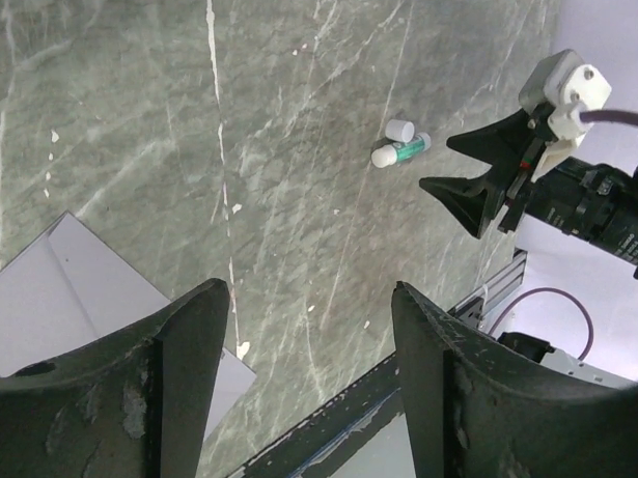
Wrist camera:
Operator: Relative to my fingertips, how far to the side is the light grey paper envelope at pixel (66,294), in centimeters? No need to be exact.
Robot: It's 15 cm to the left.
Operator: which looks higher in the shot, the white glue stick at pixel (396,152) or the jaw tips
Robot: In the shot, the white glue stick at pixel (396,152) appears higher than the jaw tips.
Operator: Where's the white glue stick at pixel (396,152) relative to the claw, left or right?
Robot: Right, I think.
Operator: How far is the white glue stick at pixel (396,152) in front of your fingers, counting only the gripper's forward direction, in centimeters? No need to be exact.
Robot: Estimated 25 cm.
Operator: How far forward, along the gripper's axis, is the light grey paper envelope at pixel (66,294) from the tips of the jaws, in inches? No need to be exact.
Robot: 2 in in the pointing direction.
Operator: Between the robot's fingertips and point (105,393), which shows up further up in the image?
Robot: The robot's fingertips are further up in the image.
